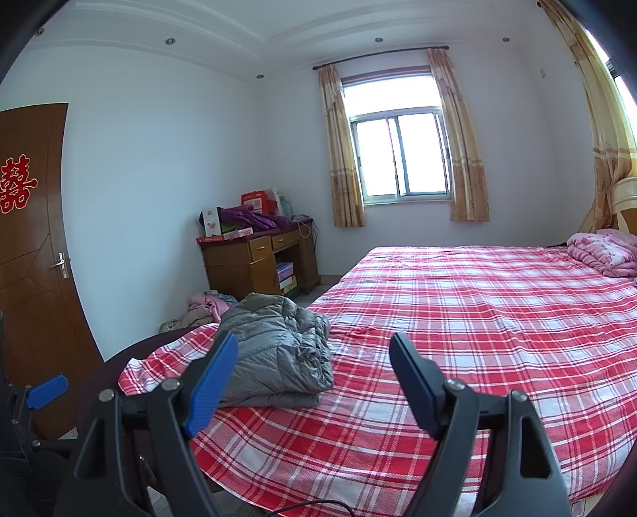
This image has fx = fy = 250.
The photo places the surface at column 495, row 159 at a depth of one hundred sixty-six centimetres.
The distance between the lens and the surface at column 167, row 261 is one hundred sixty-eight centimetres.
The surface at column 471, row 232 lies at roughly two hundred one centimetres from the camera.
